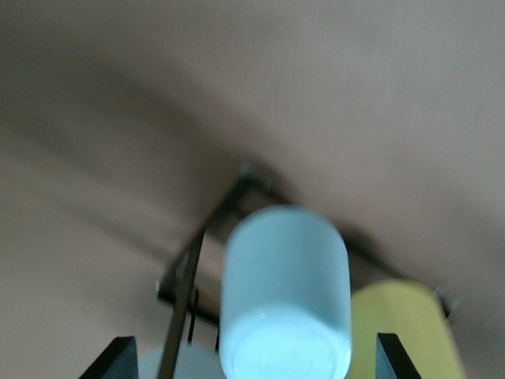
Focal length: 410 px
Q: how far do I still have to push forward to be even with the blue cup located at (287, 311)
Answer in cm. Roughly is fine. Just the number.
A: 1
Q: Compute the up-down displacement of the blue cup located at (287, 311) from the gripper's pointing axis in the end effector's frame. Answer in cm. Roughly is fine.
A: up: 1
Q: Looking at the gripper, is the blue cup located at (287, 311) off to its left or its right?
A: right
